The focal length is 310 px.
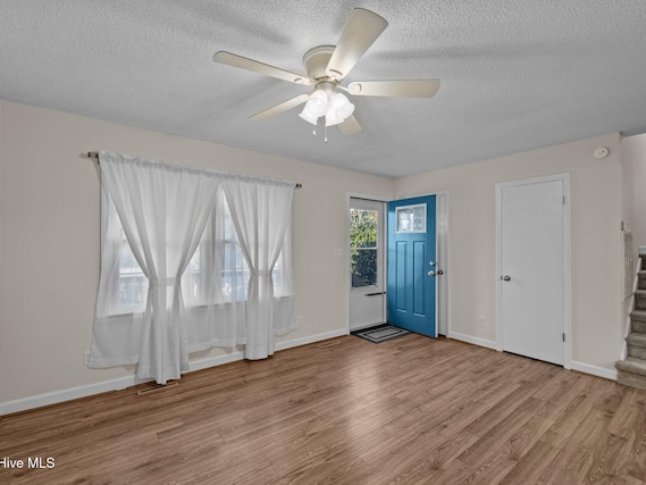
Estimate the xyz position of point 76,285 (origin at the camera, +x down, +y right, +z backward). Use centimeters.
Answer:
(36, -208, -258)

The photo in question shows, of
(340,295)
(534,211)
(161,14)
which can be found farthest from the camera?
(340,295)

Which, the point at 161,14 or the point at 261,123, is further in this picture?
the point at 261,123

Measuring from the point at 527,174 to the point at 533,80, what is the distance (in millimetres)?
1883

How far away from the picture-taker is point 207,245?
3.22 meters

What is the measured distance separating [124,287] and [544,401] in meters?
3.76

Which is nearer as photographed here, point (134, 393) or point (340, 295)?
point (134, 393)

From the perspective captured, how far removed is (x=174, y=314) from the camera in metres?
2.94

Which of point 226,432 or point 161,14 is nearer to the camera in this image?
point 161,14

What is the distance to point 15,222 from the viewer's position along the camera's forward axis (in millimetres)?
2338

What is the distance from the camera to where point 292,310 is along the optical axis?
3854 millimetres

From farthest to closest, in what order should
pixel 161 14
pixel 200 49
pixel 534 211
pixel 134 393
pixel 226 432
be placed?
pixel 534 211 > pixel 134 393 > pixel 226 432 > pixel 200 49 > pixel 161 14

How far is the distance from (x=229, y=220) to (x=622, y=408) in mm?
3831

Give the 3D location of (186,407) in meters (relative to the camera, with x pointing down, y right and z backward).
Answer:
(1.34, -1.11, -2.52)

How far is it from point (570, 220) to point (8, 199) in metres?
5.07

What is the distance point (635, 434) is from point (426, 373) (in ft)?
4.86

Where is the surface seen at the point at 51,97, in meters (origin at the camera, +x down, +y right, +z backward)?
(-1.07, -2.01, -2.26)

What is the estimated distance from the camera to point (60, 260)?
2.51m

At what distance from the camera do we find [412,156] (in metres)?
3.80

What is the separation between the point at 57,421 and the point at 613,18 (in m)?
4.16

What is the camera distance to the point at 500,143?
3.37 metres

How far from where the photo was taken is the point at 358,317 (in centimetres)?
476

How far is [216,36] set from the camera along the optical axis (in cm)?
162
